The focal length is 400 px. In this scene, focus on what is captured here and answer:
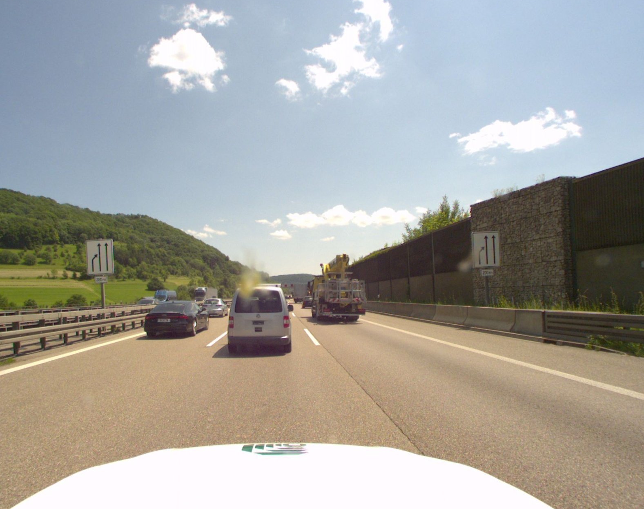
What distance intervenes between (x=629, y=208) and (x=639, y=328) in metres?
6.24

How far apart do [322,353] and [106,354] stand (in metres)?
5.80

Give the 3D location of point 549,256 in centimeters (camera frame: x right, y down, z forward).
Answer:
(935, 19, 1821)

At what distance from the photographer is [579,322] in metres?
12.2

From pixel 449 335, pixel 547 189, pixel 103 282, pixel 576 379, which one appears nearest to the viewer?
pixel 576 379

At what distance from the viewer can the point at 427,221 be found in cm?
3396

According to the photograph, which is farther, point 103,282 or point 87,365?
point 103,282

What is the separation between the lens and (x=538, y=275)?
18638mm

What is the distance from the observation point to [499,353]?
10263mm

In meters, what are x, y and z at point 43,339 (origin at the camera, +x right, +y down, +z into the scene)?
(-8.81, 2.62, 11.21)

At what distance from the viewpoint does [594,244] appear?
660 inches

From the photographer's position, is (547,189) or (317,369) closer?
(317,369)

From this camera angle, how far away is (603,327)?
11383 millimetres

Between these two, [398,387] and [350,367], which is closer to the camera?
[398,387]

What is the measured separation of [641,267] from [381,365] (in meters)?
11.7

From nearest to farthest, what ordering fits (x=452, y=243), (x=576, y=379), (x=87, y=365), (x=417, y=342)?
(x=576, y=379) → (x=87, y=365) → (x=417, y=342) → (x=452, y=243)

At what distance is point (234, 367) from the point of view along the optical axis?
8.13 meters

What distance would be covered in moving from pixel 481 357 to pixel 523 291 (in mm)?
10897

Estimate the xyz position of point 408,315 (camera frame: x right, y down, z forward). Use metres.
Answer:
(5.24, 3.87, 25.77)

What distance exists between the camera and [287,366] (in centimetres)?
832

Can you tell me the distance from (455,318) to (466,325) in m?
1.47

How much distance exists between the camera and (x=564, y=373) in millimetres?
7744

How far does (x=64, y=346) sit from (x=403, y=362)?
10860 millimetres
